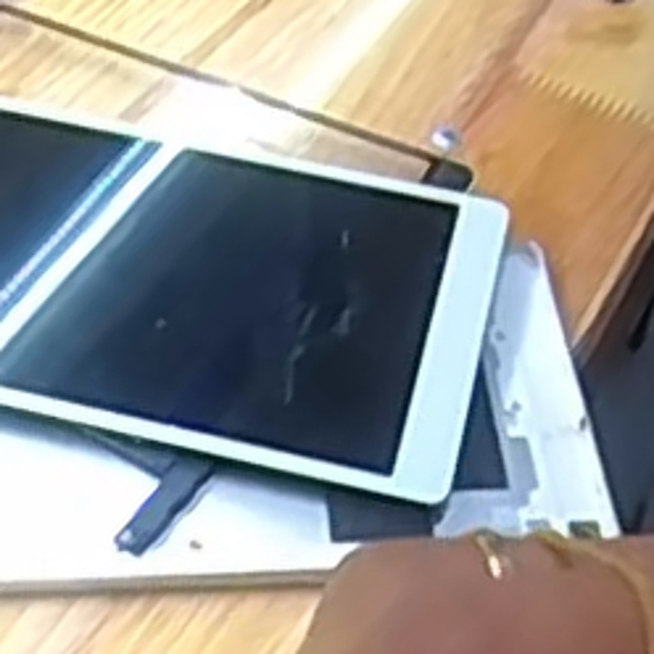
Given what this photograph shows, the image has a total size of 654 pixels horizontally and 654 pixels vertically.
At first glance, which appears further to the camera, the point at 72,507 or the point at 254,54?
the point at 254,54

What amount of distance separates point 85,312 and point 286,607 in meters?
0.11

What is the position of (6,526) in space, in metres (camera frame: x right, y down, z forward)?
(-0.084, 0.052, 0.397)

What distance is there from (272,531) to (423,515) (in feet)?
0.13

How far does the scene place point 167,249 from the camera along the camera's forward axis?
17.82 inches

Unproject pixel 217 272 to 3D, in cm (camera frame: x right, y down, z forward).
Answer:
(-3.2, -1.6, 44.6)

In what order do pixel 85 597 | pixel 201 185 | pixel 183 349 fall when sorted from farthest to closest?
pixel 201 185 > pixel 183 349 > pixel 85 597

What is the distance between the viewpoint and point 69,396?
1.370 ft

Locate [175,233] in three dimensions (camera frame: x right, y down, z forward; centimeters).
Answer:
(-4.6, -2.9, 45.7)

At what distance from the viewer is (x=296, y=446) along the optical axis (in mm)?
409

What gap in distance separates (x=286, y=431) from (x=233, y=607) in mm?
51

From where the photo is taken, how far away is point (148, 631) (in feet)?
1.24

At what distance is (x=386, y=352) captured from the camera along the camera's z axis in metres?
0.43

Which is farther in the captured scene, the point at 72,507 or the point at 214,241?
the point at 214,241

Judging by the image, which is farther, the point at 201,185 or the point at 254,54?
the point at 254,54

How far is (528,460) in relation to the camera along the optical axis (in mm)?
423

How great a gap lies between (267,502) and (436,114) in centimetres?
18.2

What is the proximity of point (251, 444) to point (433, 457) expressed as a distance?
50 mm

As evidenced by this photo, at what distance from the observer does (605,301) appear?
0.47m

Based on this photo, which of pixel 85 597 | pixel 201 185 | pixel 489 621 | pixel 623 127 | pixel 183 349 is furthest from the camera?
pixel 623 127

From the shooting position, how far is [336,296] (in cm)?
44.2

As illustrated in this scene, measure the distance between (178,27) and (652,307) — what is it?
79.8 centimetres

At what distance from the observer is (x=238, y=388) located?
1.367 feet
